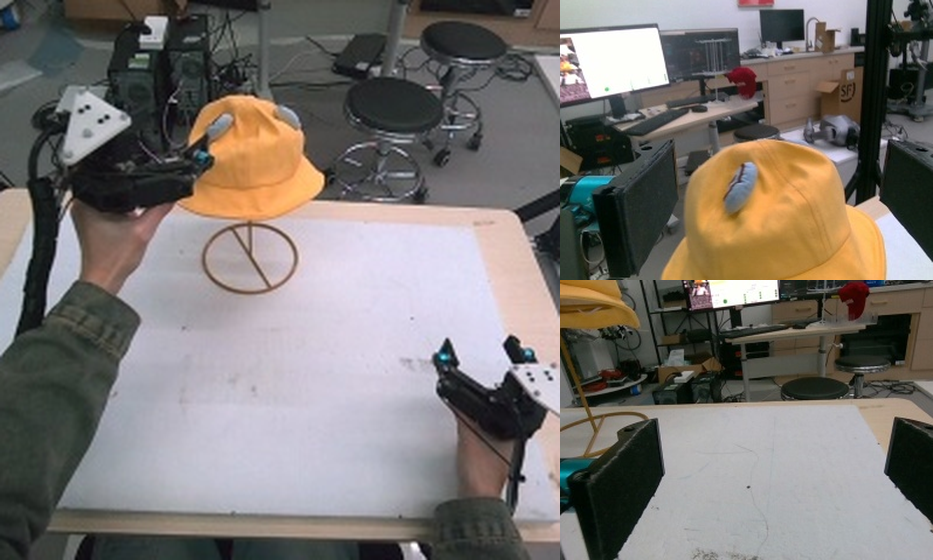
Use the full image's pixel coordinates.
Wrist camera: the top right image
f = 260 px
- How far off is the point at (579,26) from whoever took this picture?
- Approximately 2.39 m
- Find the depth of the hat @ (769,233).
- Approximately 0.19 m
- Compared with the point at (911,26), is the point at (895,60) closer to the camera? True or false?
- False
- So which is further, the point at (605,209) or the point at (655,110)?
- The point at (655,110)
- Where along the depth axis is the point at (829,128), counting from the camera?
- Approximately 2.39 m
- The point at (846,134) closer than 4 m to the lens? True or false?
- True
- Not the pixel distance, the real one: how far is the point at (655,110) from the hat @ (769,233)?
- Approximately 1.64 m
